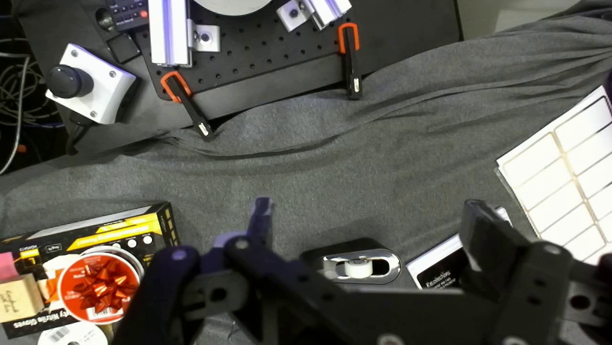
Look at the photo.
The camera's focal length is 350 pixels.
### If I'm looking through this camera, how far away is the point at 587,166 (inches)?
approx. 24.4in

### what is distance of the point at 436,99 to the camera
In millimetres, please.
approx. 553mm

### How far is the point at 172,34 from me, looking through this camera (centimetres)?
approx. 46.2cm

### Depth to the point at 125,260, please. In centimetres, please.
approx. 46.0cm

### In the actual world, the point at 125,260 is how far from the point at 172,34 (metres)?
approx. 0.304m

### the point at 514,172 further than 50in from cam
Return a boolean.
false

